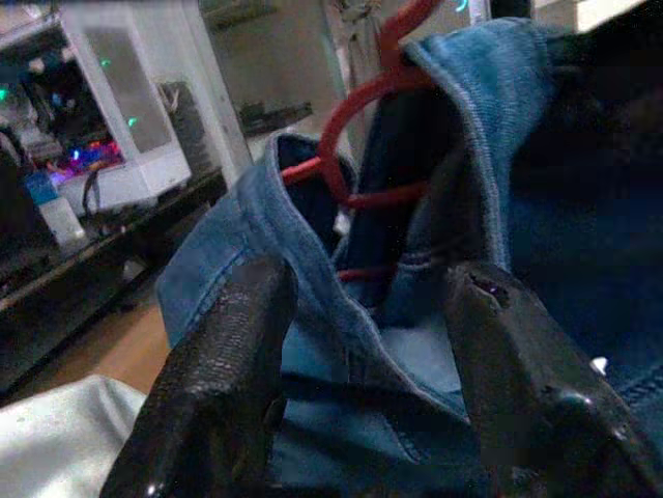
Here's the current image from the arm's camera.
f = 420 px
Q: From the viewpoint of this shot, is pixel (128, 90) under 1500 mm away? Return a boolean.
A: true
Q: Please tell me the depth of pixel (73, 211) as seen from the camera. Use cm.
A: 102.0 cm
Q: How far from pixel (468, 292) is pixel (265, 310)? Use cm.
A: 4.0 cm
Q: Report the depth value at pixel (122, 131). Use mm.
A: 974 mm
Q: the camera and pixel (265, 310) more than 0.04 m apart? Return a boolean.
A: true
